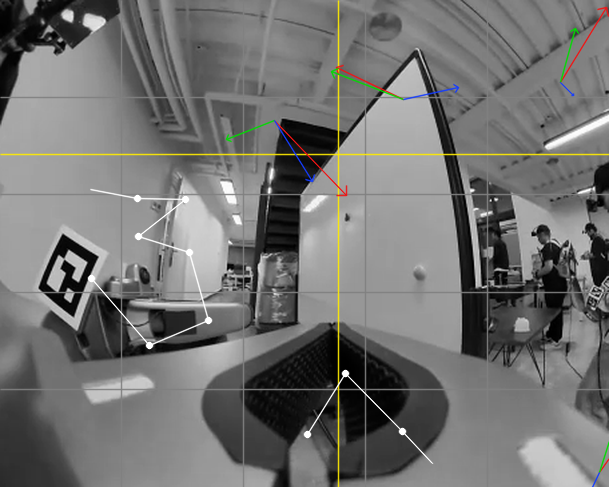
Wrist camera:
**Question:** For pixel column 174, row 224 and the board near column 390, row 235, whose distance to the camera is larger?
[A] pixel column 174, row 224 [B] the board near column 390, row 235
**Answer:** [A] pixel column 174, row 224

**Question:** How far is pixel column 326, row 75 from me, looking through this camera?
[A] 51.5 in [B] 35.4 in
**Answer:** [A] 51.5 in

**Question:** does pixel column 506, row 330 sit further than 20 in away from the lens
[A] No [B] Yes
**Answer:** [B] Yes

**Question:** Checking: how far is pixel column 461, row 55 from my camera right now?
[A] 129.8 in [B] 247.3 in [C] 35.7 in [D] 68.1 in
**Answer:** [C] 35.7 in

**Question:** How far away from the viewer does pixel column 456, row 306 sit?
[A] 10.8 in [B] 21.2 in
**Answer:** [A] 10.8 in

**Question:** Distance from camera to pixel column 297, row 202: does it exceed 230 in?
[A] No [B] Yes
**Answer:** [A] No

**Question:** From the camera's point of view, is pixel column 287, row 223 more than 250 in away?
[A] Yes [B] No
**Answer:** [B] No

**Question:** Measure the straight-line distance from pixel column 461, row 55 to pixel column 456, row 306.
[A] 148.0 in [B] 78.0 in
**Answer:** [B] 78.0 in

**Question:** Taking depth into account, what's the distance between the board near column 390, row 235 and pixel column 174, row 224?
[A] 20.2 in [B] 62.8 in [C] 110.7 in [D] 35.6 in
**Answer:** [C] 110.7 in

